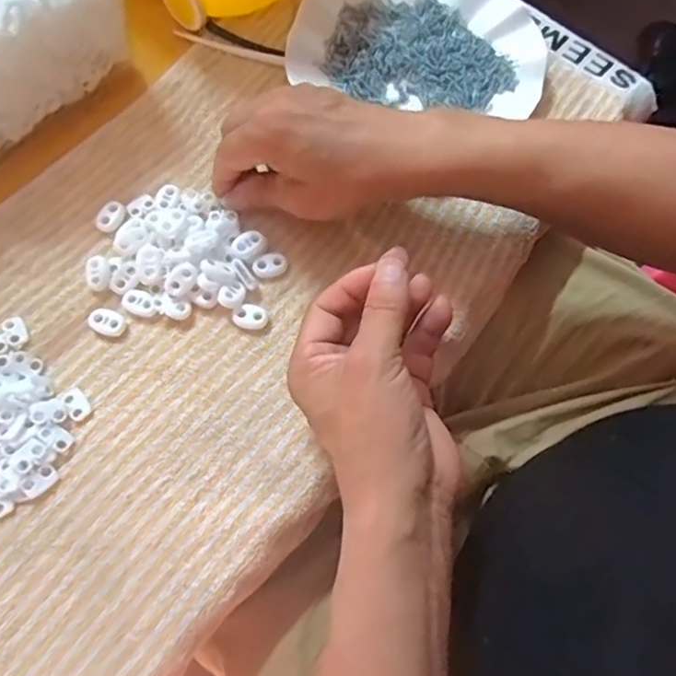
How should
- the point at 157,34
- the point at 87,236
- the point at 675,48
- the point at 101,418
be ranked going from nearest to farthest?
1. the point at 101,418
2. the point at 87,236
3. the point at 157,34
4. the point at 675,48

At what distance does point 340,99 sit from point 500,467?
26.1 cm

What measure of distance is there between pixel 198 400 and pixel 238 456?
0.04 metres

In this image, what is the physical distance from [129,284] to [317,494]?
0.17 m

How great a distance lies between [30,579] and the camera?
310 mm

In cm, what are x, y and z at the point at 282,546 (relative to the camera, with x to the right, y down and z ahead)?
(-3.1, 11.6, 32.8)

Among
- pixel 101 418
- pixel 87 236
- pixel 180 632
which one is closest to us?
pixel 180 632

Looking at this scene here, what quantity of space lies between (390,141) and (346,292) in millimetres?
88

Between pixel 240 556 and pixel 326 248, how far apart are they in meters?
0.19

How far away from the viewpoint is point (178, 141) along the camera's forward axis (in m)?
0.40

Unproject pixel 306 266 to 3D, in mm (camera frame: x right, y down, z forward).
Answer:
(-21, -47, 373)

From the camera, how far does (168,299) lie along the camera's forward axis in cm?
35.4

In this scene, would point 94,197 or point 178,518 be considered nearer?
point 178,518

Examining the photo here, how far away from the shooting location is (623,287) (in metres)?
0.45

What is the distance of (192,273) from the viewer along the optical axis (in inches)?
13.91

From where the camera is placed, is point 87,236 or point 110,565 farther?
point 87,236

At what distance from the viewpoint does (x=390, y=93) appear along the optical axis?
0.42 meters

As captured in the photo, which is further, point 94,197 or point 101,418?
point 94,197

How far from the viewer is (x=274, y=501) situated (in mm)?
327

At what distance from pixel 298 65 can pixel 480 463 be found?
0.31 meters

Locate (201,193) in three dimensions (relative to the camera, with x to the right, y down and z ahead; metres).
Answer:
(-0.092, -0.097, 0.384)

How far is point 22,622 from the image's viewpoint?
304 mm

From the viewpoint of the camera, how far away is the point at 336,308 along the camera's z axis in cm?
31.5
